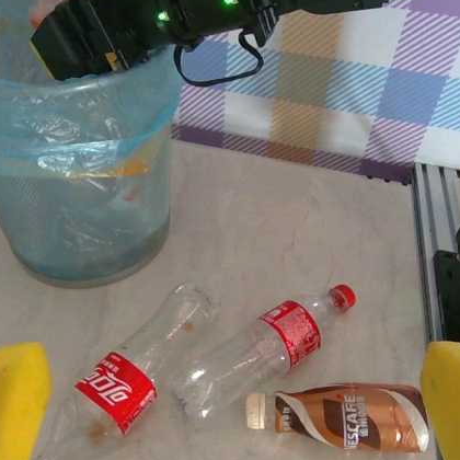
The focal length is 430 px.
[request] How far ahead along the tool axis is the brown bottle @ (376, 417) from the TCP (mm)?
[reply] 189
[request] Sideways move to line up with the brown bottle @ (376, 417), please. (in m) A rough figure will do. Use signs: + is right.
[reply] +0.13
